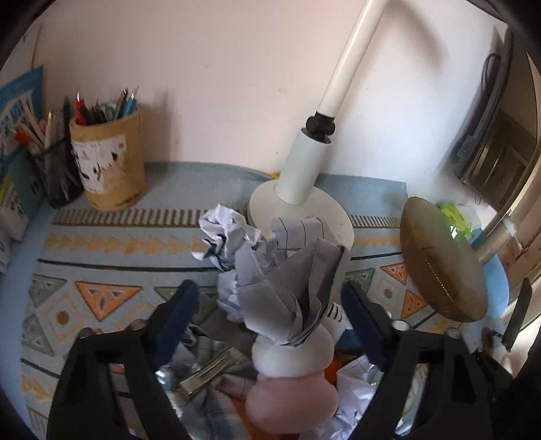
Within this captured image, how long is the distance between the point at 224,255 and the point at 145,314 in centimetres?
9.5

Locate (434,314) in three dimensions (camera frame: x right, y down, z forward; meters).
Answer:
(0.271, 0.145, 0.235)

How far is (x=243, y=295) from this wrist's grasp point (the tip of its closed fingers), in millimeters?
34

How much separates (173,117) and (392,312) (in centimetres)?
39.1

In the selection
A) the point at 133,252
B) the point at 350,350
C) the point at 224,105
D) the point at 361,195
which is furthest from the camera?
the point at 361,195

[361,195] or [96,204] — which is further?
[361,195]

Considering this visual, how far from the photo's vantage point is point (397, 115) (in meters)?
0.284

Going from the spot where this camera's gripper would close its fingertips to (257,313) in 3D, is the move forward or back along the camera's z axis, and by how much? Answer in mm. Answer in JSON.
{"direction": "back", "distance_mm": 37}

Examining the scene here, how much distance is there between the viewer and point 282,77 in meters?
0.217

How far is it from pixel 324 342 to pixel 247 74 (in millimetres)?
281

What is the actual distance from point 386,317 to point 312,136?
20.9cm

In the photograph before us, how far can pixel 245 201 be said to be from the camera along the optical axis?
0.285m

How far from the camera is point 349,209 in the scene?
0.346 metres

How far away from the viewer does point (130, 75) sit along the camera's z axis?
0.162 metres

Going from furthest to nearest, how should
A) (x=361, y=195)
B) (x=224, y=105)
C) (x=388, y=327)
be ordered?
(x=361, y=195) > (x=224, y=105) > (x=388, y=327)

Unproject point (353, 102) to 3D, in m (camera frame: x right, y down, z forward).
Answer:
(0.132, -0.191, 0.261)

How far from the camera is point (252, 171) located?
32.2 centimetres

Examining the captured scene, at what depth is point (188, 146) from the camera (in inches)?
10.62

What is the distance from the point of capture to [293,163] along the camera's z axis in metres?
0.252

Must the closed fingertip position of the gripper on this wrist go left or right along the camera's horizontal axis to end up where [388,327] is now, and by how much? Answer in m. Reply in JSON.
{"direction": "right", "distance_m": 0.049}

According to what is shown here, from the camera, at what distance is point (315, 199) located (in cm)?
31.0

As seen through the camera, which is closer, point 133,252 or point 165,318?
point 165,318

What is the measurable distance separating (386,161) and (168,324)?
0.444 metres

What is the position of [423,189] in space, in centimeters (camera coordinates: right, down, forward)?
(43.8, -10.2, 46.0)

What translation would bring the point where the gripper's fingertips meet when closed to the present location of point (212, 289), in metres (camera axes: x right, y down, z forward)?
(-0.054, 0.027, 0.060)
